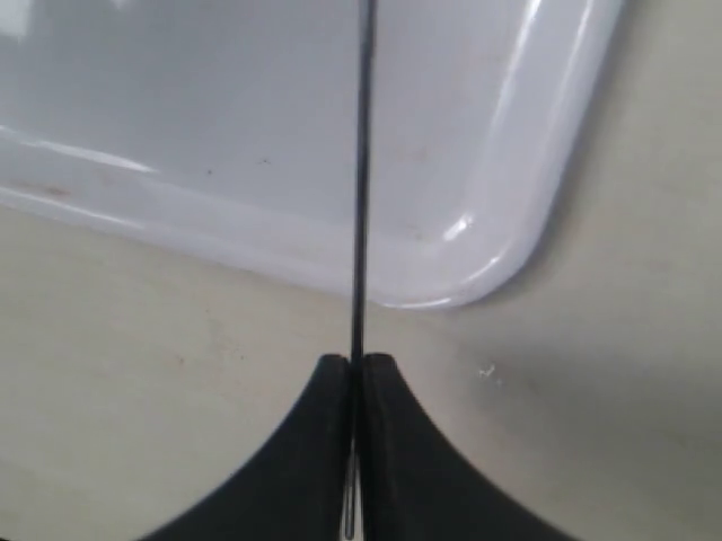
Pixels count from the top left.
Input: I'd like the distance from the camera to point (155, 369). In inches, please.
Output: 7.1 in.
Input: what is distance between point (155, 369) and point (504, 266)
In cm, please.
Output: 11.4 cm.
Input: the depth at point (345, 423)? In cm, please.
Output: 9.1 cm.
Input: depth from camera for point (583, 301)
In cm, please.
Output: 14.6 cm.
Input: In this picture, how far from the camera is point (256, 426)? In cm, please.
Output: 18.1 cm.
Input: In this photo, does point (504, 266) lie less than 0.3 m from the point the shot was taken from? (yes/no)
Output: Yes.
